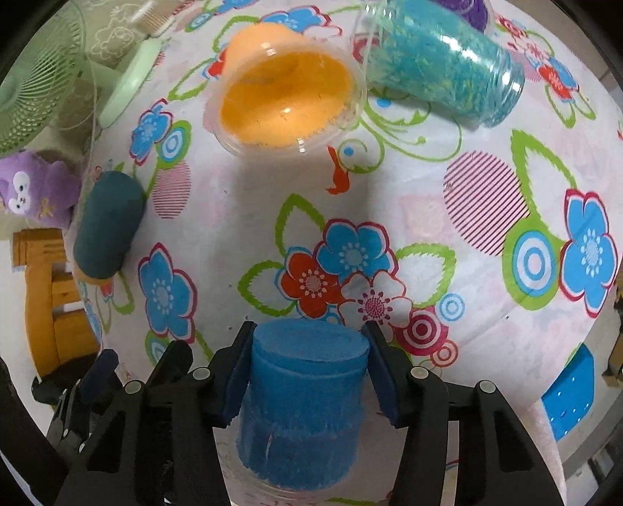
[request] The surface at <467, 331> is how far from the camera? (in cm) Leave out the unit.
[reply] 11.3
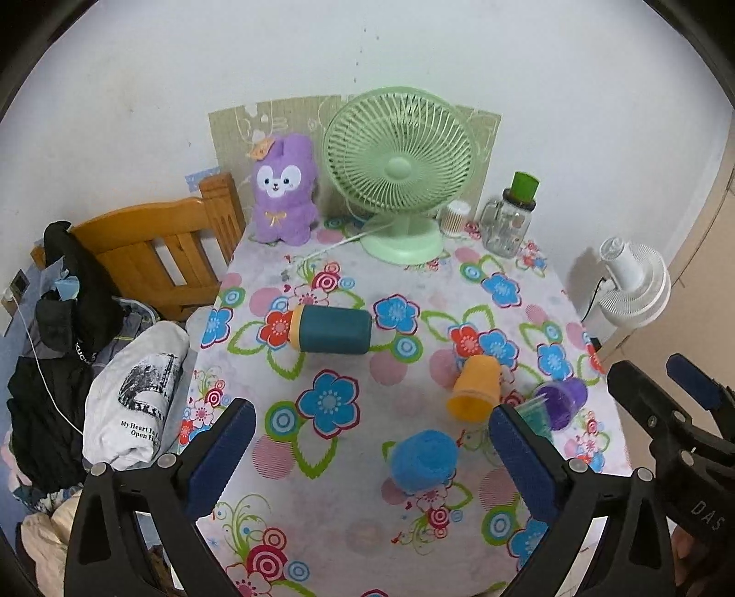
[request] The surface at <525, 126> is how far from the camera? (in cm) Leave out the unit.
[reply] 43.6
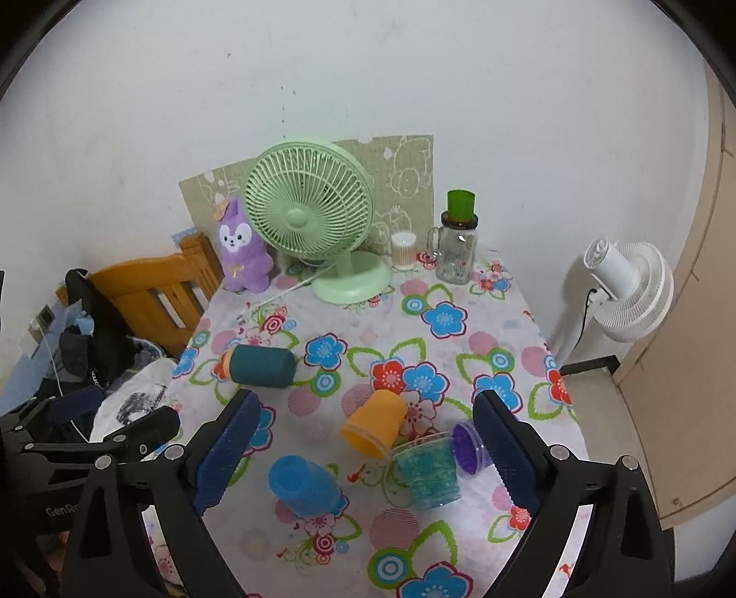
[request] The surface at <480, 287> is how far from the camera? (in cm) Leave out the unit.
[reply] 55.2
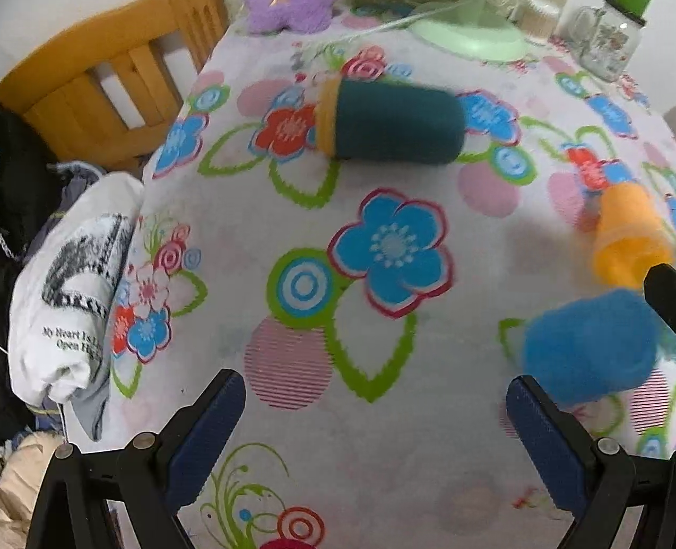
[request] The surface at <437, 256> is how far from the camera? (in cm) Leave out the unit.
[reply] 21.7
